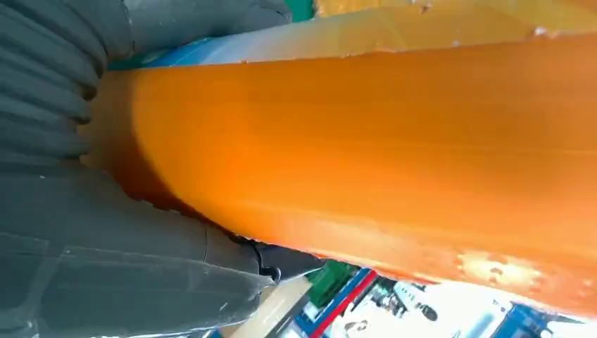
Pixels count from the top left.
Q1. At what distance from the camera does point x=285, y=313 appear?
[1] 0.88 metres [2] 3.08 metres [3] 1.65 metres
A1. 1

